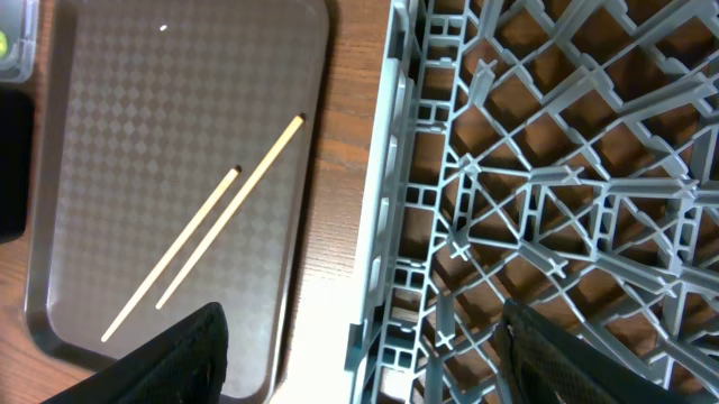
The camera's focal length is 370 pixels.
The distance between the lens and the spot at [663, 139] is 25.8cm.
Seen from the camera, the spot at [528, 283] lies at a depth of 28.7cm.
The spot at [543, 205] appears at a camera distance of 27.3cm.
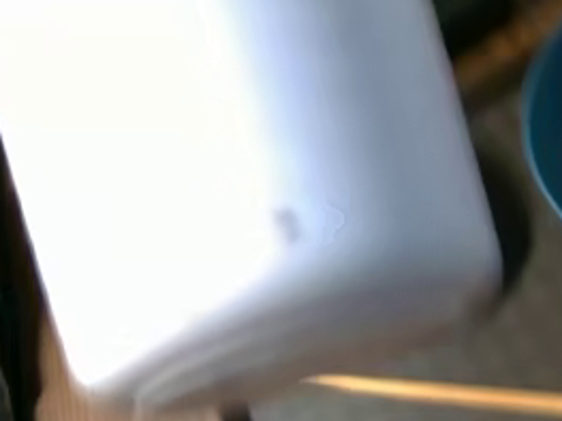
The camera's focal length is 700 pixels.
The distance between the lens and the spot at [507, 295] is 36.7cm.
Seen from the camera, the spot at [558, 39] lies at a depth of 36.1cm.
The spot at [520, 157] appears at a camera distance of 39.7cm.
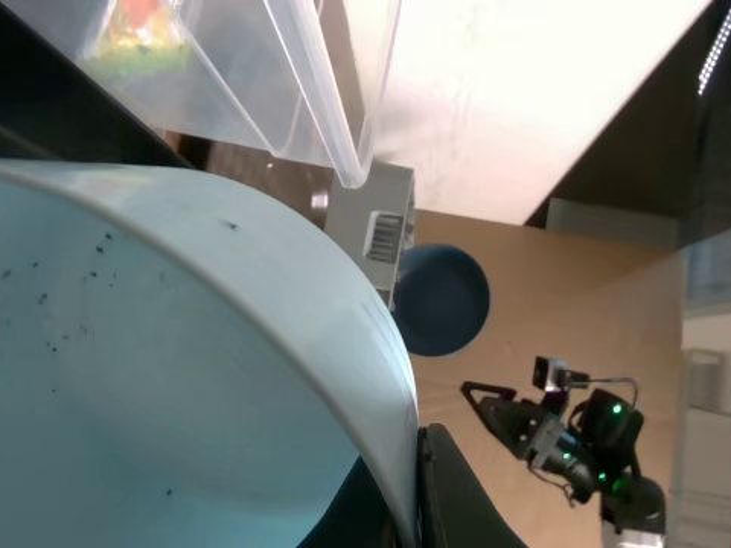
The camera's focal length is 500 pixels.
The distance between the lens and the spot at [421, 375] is 117.1cm.
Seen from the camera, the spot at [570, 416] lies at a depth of 64.0cm.
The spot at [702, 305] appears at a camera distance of 217.3cm.
